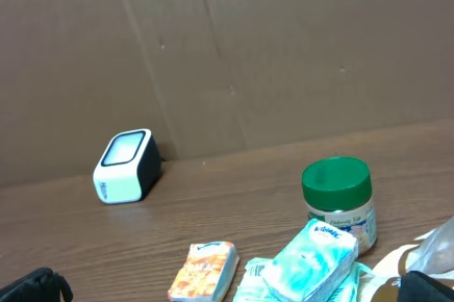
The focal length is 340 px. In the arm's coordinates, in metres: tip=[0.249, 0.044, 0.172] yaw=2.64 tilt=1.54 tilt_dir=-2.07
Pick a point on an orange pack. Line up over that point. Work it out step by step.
Orange pack: pixel (204, 277)
Where the gripper would land: below the picture
Offset right in the picture ≈ -0.076 m
Offset up in the picture ≈ 0.177 m
Picture right, in the arm's axes = (cos(yaw), sin(yaw)) = (cos(2.64), sin(2.64)) = (-0.877, 0.481)
Picture up, in the arm's axes = (-sin(yaw), cos(yaw)) = (-0.481, -0.877)
Move = offset right × picture right + offset up × picture up = -0.076 × (-0.877, 0.481) + 0.177 × (-0.481, -0.877) = (-0.018, -0.192) m
Target = tip + move = (0.249, 0.044) + (-0.018, -0.192) = (0.231, -0.148) m
Distance to move = √((-0.018)² + (-0.192)²) = 0.193 m
Lined up before moving (within 0.02 m)? 0.193 ≥ 0.02, so no
